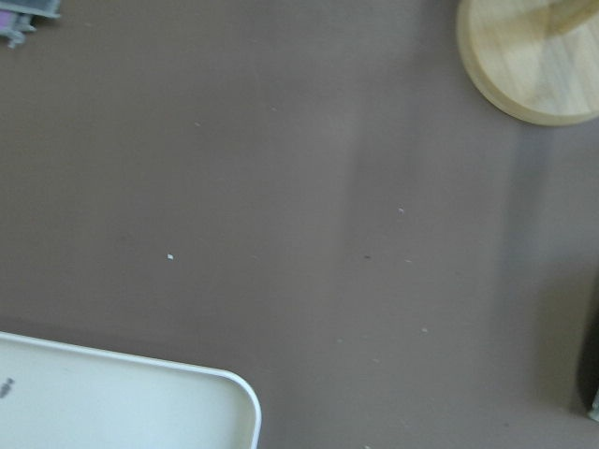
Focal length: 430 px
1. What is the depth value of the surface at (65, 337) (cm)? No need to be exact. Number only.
33
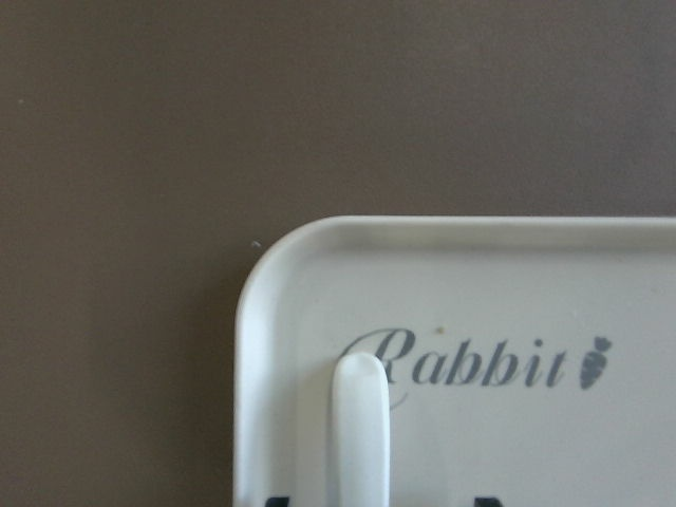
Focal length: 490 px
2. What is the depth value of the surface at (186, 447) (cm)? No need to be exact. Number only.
17
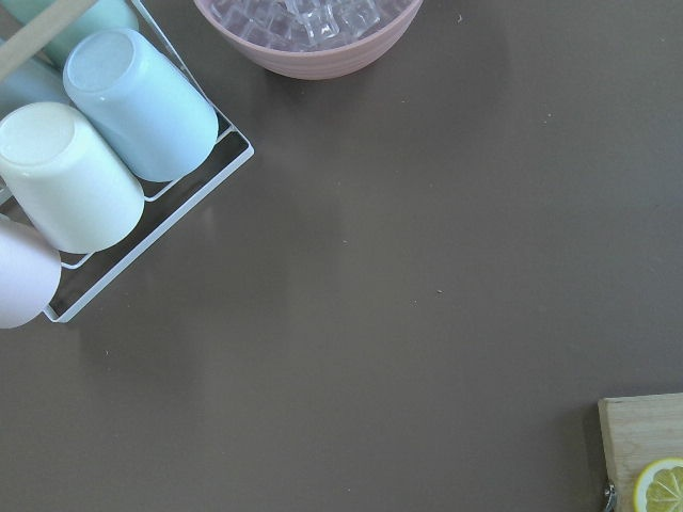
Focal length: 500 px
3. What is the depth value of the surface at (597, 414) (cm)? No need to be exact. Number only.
39
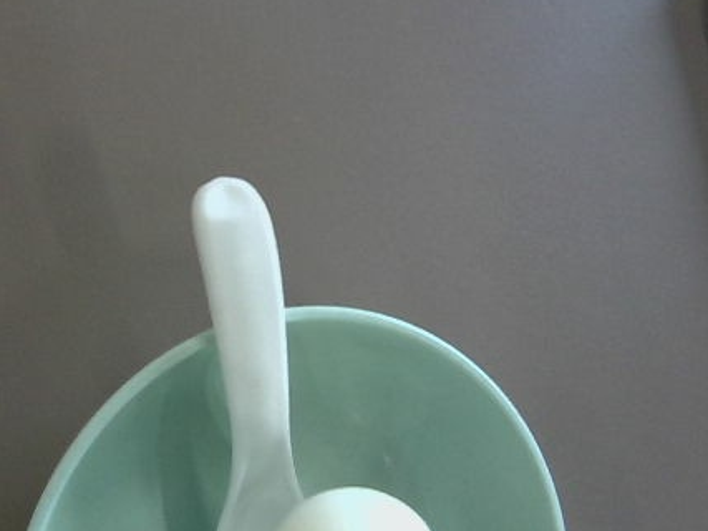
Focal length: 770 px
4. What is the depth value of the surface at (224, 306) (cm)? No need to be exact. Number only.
17
